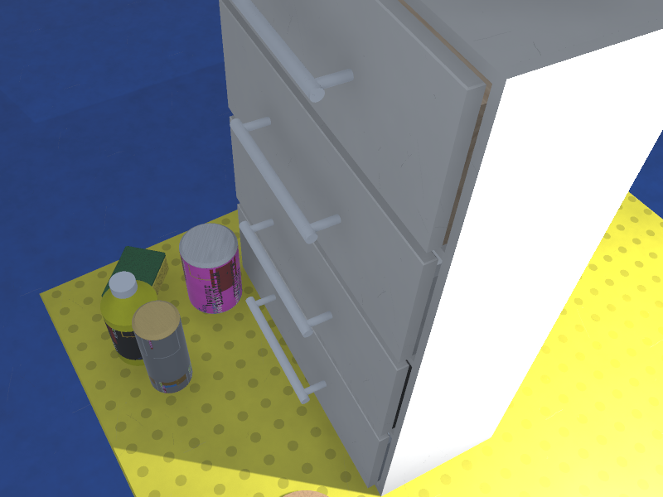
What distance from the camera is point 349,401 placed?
28.03 inches

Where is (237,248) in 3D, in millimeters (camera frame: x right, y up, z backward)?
(-120, -1, -856)

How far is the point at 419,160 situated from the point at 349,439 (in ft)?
1.487

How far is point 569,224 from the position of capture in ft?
1.581

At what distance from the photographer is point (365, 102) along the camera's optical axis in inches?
17.32

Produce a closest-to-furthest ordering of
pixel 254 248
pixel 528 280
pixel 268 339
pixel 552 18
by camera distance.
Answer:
pixel 552 18 → pixel 528 280 → pixel 254 248 → pixel 268 339

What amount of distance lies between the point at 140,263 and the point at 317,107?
19.40 inches

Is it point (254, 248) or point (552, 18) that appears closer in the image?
point (552, 18)

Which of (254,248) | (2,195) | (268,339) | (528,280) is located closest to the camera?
(528,280)

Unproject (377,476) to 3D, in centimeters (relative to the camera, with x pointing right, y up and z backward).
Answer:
(5.1, -25.5, -75.2)

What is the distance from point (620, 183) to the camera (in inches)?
18.62

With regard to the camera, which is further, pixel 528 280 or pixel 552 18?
pixel 528 280

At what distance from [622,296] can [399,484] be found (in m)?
0.442

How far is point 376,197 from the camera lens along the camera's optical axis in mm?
482

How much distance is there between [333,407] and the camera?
0.778 m

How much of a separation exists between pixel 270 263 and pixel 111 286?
0.678 ft

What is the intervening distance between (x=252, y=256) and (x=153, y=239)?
96.1 centimetres

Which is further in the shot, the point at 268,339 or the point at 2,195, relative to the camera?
the point at 2,195

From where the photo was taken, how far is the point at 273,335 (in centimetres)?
80.7

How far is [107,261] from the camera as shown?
67.71 inches

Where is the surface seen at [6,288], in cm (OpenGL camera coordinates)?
(-79.7, -9.9, -165.2)

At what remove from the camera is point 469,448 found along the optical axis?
811 millimetres

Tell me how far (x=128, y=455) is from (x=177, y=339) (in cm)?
15.5
